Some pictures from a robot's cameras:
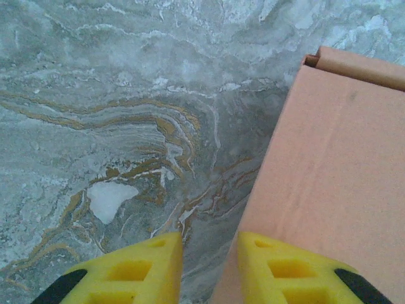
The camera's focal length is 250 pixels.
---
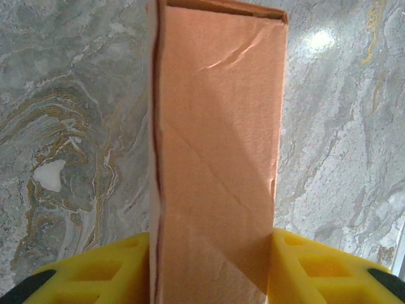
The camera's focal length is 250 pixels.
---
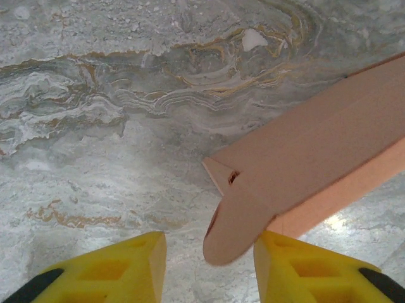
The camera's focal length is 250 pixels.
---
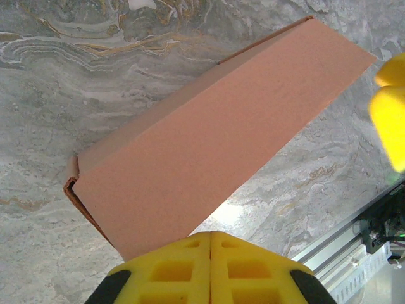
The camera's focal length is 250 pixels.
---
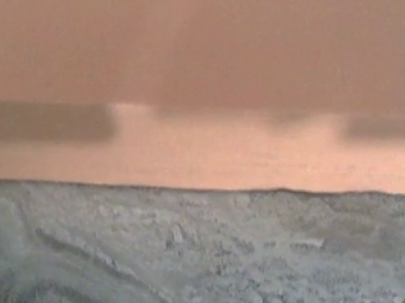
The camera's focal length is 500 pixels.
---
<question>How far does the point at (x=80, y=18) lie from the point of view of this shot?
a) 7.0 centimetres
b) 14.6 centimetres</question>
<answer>b</answer>
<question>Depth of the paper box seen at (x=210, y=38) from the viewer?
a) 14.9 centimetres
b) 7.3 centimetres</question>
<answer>a</answer>
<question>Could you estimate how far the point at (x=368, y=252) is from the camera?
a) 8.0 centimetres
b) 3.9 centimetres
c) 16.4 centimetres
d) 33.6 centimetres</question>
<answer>c</answer>
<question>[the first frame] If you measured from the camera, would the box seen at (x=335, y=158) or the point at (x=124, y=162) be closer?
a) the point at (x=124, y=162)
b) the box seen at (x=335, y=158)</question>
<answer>b</answer>
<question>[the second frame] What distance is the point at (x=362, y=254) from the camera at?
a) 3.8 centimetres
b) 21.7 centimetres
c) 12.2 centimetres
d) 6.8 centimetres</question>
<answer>b</answer>
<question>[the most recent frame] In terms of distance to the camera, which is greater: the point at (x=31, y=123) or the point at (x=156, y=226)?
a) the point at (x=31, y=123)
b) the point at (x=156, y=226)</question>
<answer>b</answer>
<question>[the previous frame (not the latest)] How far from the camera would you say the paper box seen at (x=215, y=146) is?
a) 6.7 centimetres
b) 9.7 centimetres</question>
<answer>b</answer>
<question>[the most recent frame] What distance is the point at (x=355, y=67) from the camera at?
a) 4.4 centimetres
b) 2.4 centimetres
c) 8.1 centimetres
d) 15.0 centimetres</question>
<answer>d</answer>
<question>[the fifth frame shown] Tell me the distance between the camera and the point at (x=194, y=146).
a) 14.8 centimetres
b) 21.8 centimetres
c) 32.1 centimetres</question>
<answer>a</answer>
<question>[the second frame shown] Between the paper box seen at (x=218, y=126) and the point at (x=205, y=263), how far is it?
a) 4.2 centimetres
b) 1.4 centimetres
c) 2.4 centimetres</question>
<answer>a</answer>
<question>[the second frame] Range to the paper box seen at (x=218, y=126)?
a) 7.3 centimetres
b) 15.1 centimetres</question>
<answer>a</answer>
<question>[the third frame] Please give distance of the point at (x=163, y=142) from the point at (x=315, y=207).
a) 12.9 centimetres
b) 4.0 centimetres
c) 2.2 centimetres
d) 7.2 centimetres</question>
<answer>a</answer>
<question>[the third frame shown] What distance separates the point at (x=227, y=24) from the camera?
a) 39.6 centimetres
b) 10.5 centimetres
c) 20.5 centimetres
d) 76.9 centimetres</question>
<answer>c</answer>
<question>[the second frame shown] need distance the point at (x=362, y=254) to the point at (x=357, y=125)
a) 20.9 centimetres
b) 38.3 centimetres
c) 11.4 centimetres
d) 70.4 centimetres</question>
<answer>c</answer>
